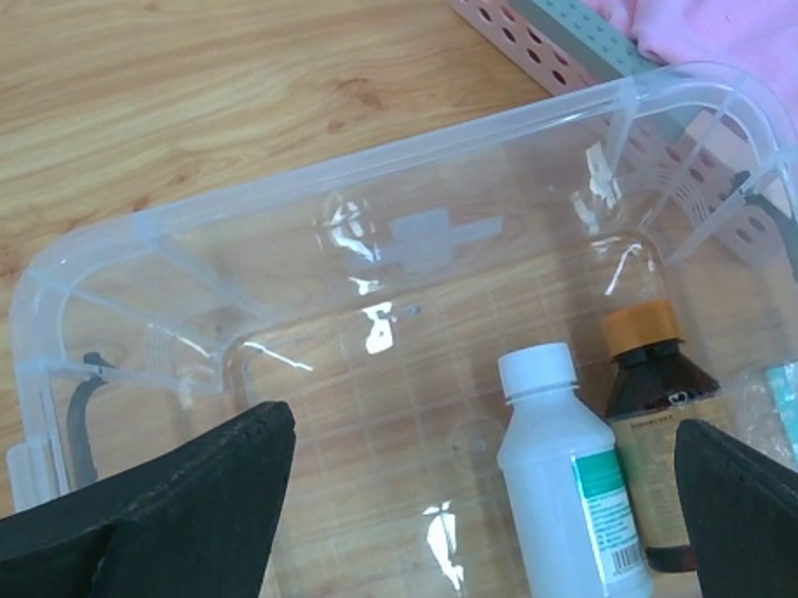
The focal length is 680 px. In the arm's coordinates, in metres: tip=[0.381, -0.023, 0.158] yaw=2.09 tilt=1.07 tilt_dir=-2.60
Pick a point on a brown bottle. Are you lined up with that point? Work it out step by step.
Brown bottle: at (661, 389)
Going straight down, the gripper lands at: (496, 450)
Error right in the picture ≈ 0.060 m
Error up in the picture ≈ 0.023 m
Picture right, in the arm's axes = (cos(yaw), sin(yaw)) = (cos(2.09), sin(2.09)) = (-0.496, 0.868)
Picture up, in the arm's axes = (-sin(yaw), cos(yaw)) = (-0.868, -0.496)
Move = error right * picture right + error up * picture up = 0.060 * (-0.496, 0.868) + 0.023 * (-0.868, -0.496) = (-0.050, 0.041) m
Target = tip + move = (0.381, -0.023) + (-0.050, 0.041) = (0.331, 0.018) m
Distance to move = sqrt((-0.050)^2 + 0.041^2) = 0.065 m
Lined up (within 0.02 m)? 0.065 >= 0.02, so no
